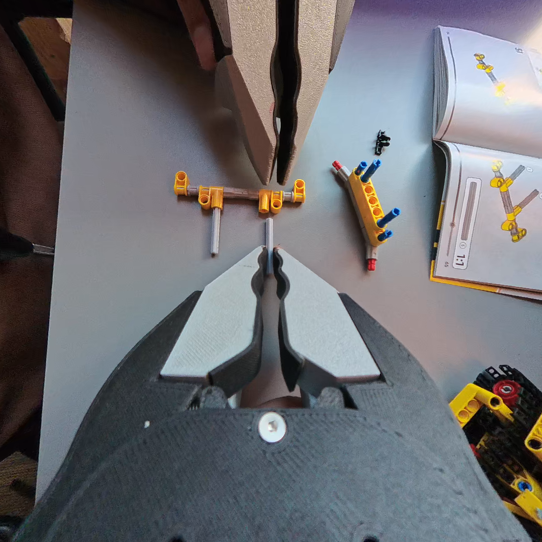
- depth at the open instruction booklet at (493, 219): 15.8 centimeters
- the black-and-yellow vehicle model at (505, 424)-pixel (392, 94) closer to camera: the black-and-yellow vehicle model at (505, 424)
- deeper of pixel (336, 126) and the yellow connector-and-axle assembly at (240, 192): pixel (336, 126)
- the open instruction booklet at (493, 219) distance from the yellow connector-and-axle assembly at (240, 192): 17.7 centimeters
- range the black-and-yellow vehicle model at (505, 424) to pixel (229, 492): 16.0 centimeters
